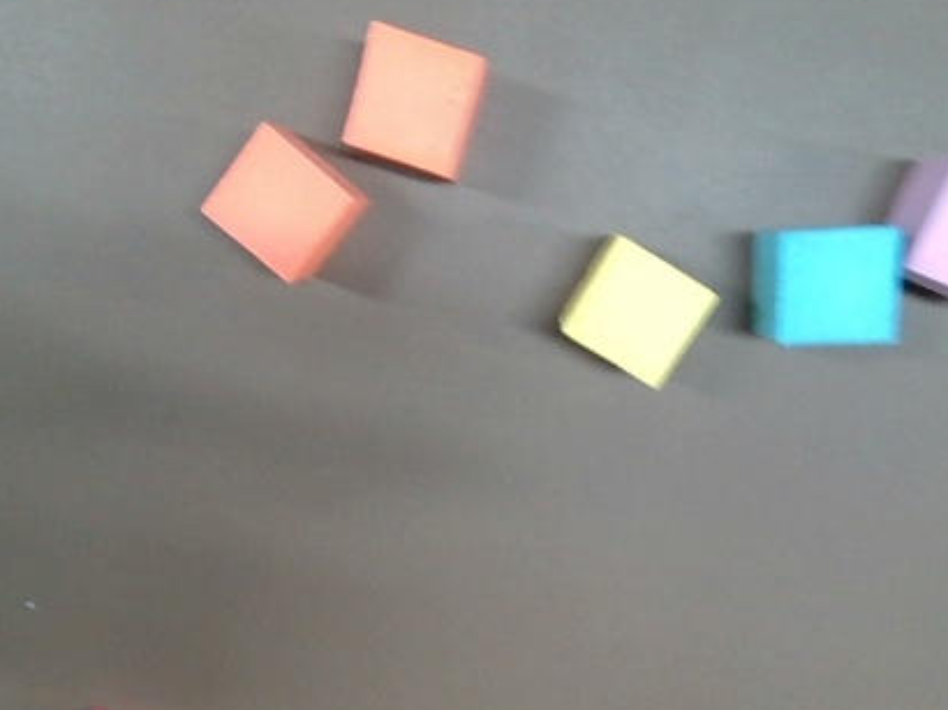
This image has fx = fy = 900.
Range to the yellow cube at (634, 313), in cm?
48.0 cm
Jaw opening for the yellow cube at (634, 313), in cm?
6.6 cm
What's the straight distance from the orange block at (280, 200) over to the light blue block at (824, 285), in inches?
11.5 in
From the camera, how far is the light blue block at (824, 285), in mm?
471 mm
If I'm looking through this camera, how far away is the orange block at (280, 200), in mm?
483 mm
